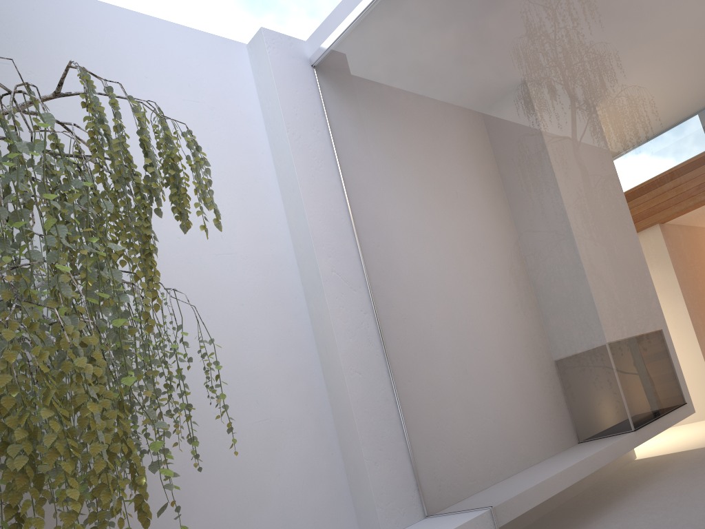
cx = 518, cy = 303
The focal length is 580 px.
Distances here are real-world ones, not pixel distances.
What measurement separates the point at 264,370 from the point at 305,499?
68cm

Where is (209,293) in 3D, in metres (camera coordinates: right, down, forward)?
(-1.51, -0.05, 2.85)

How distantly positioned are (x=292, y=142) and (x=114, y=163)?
5.66ft

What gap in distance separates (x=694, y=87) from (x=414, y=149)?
151 cm

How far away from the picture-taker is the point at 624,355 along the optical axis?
2.37m

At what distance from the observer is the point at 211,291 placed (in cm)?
286

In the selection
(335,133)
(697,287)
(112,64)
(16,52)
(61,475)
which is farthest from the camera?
(335,133)

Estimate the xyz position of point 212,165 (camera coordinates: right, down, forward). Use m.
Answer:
(-1.62, -0.73, 3.07)

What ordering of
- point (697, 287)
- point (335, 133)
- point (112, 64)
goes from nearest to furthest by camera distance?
point (697, 287) < point (112, 64) < point (335, 133)

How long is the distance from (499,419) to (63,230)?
6.61 feet

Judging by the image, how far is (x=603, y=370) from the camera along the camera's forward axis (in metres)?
2.43

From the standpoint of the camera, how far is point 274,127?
10.9ft

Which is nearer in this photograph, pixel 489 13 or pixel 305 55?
pixel 489 13

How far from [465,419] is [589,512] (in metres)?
0.79

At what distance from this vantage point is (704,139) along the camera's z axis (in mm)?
2120

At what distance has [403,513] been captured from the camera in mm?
3065

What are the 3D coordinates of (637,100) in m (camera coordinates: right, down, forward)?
(0.46, -0.80, 2.27)

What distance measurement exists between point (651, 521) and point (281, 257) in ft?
7.71

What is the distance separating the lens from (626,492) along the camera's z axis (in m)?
2.40

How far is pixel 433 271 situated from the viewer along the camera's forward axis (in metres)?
3.02

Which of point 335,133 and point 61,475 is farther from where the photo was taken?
point 335,133

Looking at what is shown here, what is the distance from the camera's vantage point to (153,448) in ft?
4.13

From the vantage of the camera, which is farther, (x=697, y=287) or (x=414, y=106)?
(x=414, y=106)
